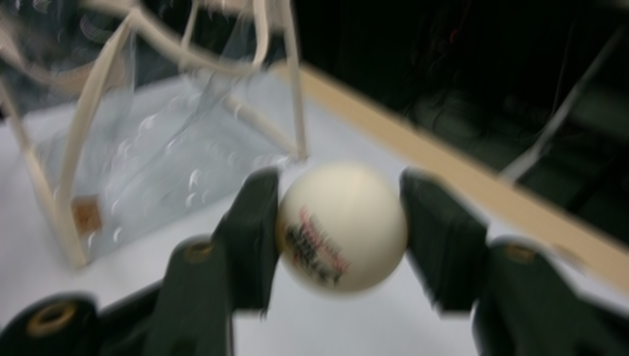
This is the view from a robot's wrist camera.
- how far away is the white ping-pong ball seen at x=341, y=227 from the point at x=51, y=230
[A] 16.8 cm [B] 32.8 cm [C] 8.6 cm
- B
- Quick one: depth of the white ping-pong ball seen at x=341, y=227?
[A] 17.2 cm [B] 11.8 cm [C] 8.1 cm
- C
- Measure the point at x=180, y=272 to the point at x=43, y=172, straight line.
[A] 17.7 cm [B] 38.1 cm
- B
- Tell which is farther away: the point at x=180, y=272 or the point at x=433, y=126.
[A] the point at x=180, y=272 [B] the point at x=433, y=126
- B
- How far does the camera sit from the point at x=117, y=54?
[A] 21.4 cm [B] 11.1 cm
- A
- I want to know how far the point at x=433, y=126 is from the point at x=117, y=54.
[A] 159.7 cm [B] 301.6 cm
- A
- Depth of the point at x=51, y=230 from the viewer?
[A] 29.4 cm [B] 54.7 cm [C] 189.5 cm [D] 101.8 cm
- A
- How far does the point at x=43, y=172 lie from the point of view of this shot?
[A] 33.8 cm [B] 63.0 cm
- A
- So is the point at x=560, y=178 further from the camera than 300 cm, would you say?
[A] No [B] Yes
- A
